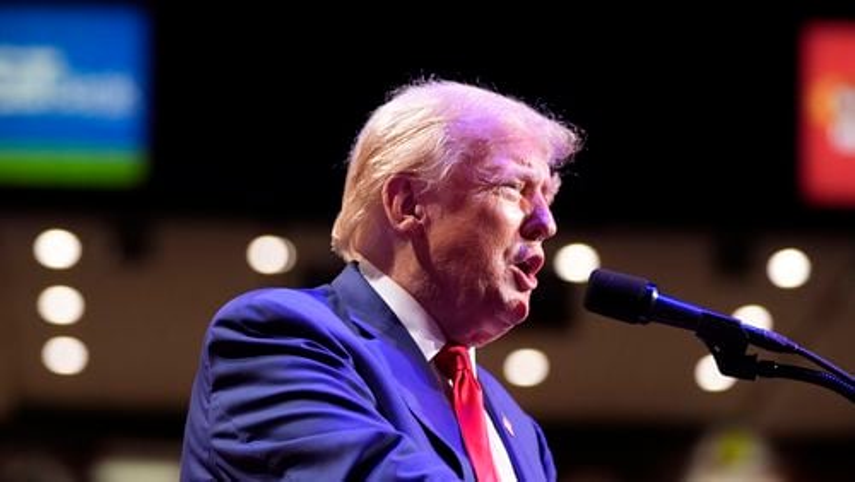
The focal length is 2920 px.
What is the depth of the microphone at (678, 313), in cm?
408.6
